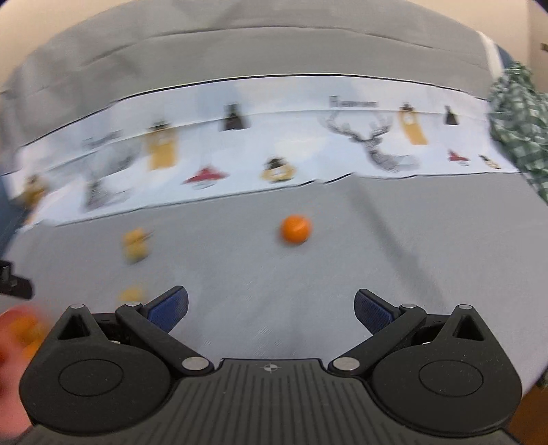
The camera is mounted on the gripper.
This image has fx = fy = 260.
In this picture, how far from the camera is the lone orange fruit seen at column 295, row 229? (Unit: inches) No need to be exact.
Around 13 inches

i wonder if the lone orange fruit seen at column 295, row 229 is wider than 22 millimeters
Yes

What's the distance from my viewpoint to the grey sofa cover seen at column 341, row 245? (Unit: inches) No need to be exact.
Around 13 inches

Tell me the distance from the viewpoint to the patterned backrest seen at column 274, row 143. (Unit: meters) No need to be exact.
Around 0.53 meters

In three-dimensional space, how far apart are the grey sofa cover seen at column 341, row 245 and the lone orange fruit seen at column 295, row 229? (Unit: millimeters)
Around 65 millimeters

